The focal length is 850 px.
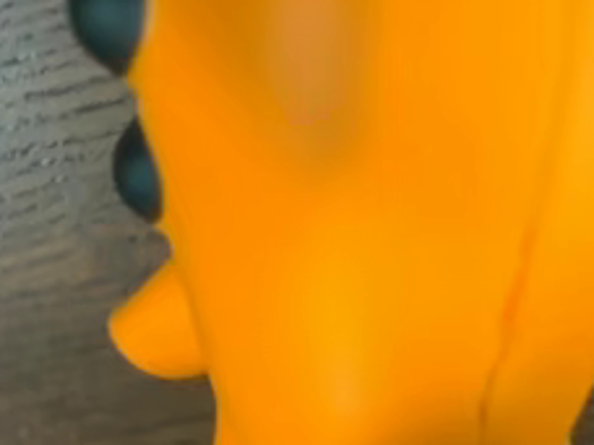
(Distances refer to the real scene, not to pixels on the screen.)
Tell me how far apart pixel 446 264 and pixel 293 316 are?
1.3 cm

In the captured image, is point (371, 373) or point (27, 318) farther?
point (27, 318)

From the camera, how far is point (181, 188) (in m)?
0.071

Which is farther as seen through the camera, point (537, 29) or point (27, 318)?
point (27, 318)

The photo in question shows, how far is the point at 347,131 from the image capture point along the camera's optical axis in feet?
0.203

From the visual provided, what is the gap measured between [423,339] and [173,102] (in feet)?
0.089

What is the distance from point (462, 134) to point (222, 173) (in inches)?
0.76

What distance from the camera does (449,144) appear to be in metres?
0.061

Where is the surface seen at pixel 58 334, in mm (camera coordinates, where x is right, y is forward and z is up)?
(-38, 144, -18)

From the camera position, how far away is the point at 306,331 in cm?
6.6

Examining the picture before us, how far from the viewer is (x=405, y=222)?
62 millimetres

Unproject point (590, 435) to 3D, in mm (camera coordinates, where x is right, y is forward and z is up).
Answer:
(47, 133, -35)

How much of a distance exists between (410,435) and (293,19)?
0.033m

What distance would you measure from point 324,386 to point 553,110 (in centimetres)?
2.7

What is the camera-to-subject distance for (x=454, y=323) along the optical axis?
6.4cm

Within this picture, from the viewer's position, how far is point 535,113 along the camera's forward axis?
60 millimetres

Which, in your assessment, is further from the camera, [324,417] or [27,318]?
[27,318]

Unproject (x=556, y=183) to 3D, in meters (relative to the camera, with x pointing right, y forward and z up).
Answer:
(0.019, 0.061, 0.003)

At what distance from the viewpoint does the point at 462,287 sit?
0.063 meters

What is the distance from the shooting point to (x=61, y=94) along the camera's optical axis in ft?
0.425

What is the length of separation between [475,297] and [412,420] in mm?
11
